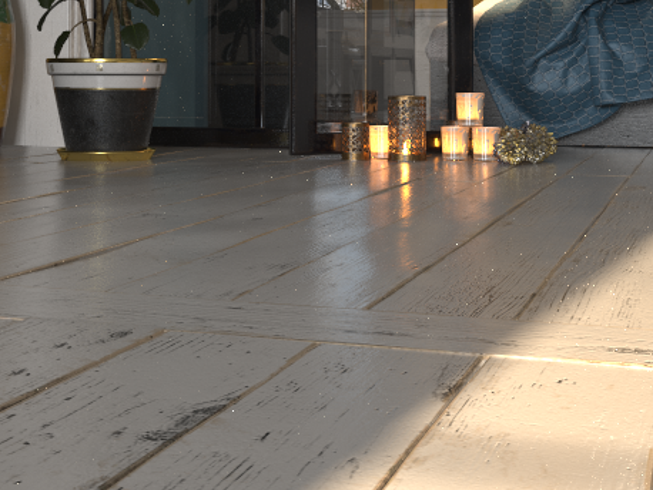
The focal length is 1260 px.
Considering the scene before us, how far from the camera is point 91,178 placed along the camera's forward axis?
3.03 m

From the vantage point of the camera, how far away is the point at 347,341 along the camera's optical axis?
1227 mm

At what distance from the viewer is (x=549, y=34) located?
4347 millimetres

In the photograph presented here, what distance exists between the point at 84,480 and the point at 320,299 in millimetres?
649

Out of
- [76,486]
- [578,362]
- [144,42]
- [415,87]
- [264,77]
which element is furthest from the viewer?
[264,77]

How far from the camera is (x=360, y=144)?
3819 mm

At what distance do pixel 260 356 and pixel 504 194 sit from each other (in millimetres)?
1580

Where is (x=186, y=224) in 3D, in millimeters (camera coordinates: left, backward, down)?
(236, -2135, -34)

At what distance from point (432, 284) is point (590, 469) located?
2.33 ft

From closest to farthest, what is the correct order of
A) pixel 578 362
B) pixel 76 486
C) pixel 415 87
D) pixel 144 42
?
1. pixel 76 486
2. pixel 578 362
3. pixel 144 42
4. pixel 415 87

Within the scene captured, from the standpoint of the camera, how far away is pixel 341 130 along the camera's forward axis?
369 cm

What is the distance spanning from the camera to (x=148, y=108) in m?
3.63

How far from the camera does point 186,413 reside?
38.3 inches

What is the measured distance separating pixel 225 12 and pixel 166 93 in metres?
0.35

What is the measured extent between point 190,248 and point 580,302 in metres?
0.64

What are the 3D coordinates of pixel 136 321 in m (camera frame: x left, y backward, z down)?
(0.19, -1.31, 0.08)

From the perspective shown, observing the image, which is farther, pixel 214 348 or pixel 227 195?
pixel 227 195

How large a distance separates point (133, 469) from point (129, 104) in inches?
111

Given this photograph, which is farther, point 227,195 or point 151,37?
point 151,37

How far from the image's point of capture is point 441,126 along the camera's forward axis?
3965 millimetres

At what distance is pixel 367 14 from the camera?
3789 millimetres

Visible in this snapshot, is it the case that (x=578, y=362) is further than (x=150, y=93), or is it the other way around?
(x=150, y=93)

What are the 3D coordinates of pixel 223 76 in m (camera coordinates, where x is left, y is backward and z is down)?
(0.35, -4.24, -0.57)
